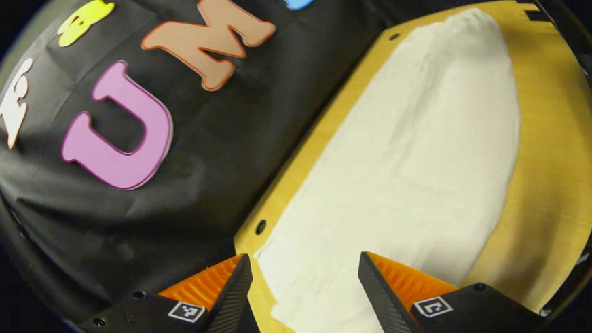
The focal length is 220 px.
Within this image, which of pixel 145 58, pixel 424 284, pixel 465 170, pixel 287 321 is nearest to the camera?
pixel 424 284

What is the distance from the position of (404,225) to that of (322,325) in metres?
0.20

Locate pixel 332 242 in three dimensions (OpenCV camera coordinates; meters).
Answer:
(0.057, 0.136, 0.321)

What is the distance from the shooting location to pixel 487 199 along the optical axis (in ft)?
0.52

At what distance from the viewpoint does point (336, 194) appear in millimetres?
385

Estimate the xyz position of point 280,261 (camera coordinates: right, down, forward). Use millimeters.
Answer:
(-32, 215, 393)

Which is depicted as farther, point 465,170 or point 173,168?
point 173,168

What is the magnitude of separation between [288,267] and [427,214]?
10.48 inches

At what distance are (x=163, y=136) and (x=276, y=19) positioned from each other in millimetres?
478

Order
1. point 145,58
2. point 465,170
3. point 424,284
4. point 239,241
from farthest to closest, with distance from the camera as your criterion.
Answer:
point 239,241
point 145,58
point 465,170
point 424,284

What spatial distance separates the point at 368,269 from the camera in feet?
0.38

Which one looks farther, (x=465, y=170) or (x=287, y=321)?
(x=287, y=321)

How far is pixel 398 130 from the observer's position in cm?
34.3

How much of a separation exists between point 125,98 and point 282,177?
49.3 cm

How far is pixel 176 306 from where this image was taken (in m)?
0.06

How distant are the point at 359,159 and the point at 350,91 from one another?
12.20 inches

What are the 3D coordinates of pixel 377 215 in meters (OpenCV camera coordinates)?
(0.113, 0.078, 0.281)

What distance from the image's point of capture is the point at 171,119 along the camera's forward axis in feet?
1.48

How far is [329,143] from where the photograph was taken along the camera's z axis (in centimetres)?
51.2

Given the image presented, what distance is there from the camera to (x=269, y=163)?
0.60 meters

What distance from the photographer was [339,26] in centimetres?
56.2

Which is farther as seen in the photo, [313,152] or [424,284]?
[313,152]

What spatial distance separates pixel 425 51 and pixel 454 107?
27.0 centimetres
